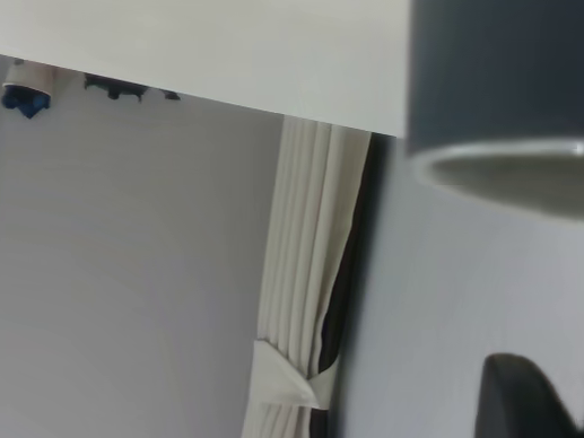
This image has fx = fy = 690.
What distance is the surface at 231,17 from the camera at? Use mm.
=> Roughly 355mm
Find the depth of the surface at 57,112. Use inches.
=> Roughly 54.9in
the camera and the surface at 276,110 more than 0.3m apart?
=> Yes
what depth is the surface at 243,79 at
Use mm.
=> Roughly 495mm
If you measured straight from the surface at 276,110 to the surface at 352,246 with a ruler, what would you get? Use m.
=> Roughly 0.583m
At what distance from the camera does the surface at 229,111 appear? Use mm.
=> Roughly 1429mm
